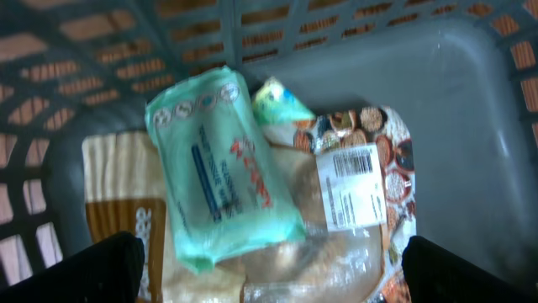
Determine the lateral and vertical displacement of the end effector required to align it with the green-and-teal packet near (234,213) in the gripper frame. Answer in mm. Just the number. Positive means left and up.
19, -23

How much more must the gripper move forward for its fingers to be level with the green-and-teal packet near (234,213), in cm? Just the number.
4.8

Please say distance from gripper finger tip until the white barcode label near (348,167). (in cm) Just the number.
9.3

